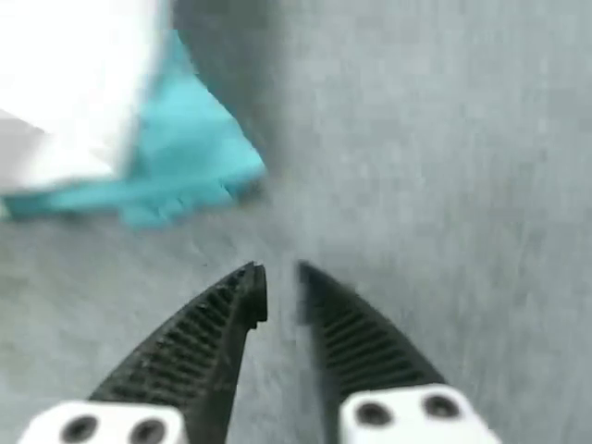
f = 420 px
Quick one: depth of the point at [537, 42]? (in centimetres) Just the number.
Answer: 21.2
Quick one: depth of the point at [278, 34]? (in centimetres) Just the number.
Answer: 19.4
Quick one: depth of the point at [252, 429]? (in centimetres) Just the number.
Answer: 14.9
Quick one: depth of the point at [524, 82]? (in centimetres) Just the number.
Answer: 20.4
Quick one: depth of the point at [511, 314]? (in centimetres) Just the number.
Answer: 17.2
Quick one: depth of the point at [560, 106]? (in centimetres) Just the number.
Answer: 20.3
